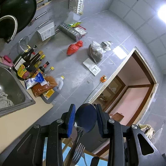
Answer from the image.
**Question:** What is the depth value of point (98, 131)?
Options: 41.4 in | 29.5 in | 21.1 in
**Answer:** 41.4 in

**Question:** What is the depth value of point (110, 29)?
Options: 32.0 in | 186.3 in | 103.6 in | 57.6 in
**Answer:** 32.0 in

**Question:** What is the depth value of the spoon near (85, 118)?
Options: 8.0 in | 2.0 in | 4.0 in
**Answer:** 4.0 in

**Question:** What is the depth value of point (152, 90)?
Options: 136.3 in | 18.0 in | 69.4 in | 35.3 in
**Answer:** 35.3 in

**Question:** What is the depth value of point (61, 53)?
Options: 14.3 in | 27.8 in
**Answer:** 27.8 in

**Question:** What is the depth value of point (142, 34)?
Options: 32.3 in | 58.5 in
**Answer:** 32.3 in

